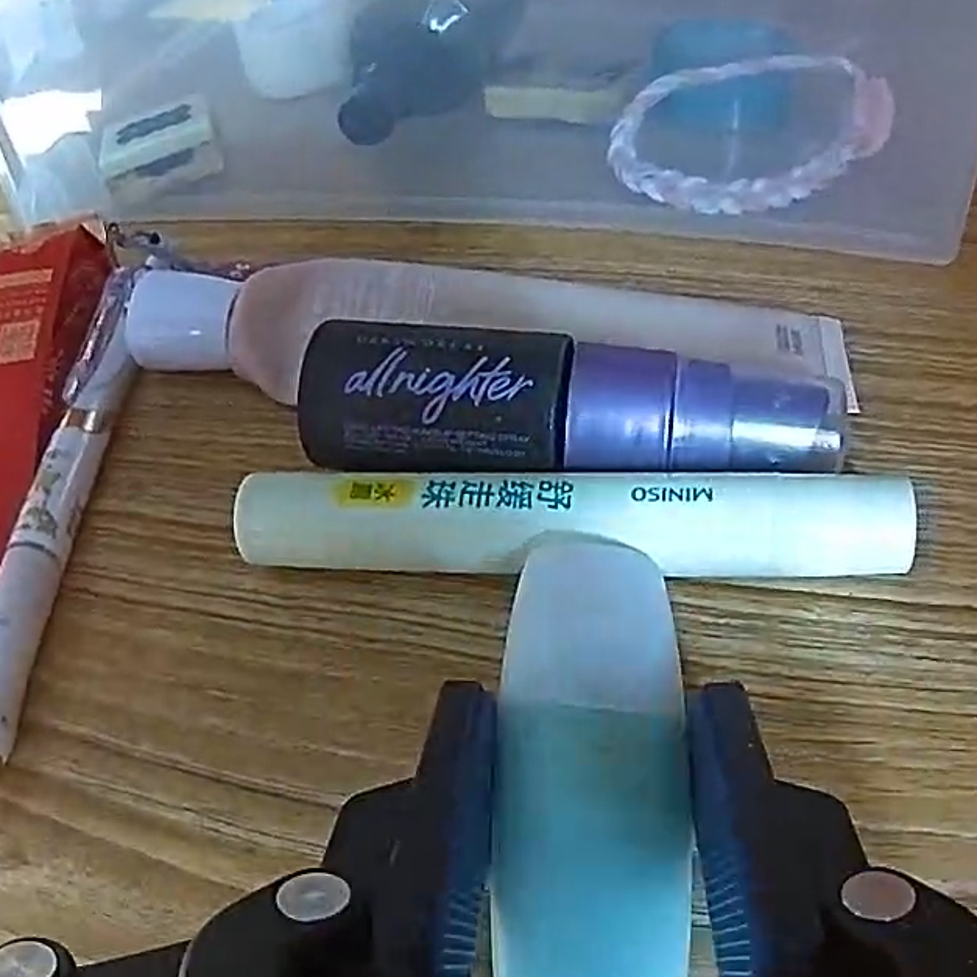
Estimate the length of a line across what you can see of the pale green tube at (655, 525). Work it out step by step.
Actual span ≈ 10.8 cm
Opposite edges: (229, 524), (916, 527)
Span in pixels = √((916 - 229)² + (527 - 524)²) = 687 px
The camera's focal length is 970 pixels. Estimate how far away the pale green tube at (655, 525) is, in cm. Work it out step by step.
Depth = focal length · actual span / span in pixels = 970 · 10.8 / 687 = 15.2 cm
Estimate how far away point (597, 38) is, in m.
0.178
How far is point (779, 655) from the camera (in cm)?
14.0
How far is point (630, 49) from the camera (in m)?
0.178
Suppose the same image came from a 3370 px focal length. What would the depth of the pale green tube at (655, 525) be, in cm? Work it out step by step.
Depth = focal length · actual span / span in pixels = 3370 · 10.8 / 687 = 53.0 cm
